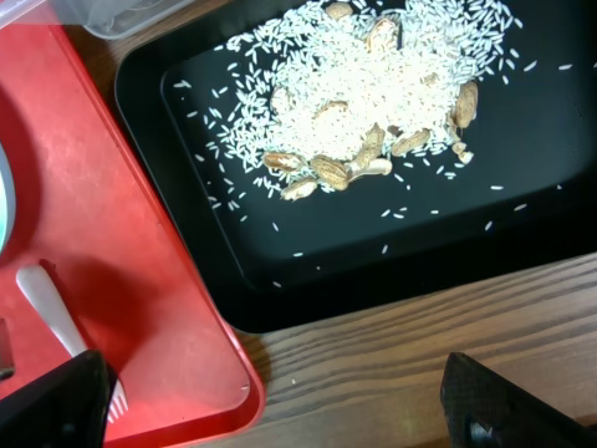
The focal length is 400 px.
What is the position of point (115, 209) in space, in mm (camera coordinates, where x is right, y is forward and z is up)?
(-132, 282, 10)

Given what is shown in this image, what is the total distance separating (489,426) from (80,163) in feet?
0.923

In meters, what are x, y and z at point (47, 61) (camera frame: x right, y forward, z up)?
(-0.161, 0.247, 0.105)

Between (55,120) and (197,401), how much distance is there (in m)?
0.250

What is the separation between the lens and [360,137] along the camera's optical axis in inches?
9.70

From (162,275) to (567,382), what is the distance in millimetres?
309

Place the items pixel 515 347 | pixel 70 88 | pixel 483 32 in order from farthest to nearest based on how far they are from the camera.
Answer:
1. pixel 515 347
2. pixel 70 88
3. pixel 483 32

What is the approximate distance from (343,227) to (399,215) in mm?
37

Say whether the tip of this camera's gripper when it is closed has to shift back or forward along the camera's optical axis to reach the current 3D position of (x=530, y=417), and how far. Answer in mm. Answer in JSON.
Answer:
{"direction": "back", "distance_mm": 28}

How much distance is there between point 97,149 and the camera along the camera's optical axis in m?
0.267

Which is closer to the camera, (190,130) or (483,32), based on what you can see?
(483,32)

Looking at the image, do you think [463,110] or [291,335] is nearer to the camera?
[463,110]

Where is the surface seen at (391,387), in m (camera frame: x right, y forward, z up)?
(0.072, 0.320, -0.128)

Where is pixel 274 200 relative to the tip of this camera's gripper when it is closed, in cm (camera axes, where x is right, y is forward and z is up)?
(-1.0, 17.5, 5.0)

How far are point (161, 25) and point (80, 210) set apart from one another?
143 millimetres

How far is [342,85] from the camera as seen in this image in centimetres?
23.8

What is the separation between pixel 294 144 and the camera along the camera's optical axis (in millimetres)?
253

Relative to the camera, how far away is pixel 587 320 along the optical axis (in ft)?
0.939

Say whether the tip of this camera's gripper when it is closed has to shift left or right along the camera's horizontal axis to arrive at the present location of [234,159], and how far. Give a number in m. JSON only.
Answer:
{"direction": "left", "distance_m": 0.036}

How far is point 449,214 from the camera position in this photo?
0.869 feet

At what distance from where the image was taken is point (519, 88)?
0.234 meters

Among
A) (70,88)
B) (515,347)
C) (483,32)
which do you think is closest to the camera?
(483,32)

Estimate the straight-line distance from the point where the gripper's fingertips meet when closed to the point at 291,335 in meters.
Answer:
0.221

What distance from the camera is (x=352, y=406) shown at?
0.331 metres

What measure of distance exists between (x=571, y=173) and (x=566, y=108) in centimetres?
3.9

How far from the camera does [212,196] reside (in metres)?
0.272

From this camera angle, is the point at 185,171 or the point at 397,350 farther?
the point at 397,350
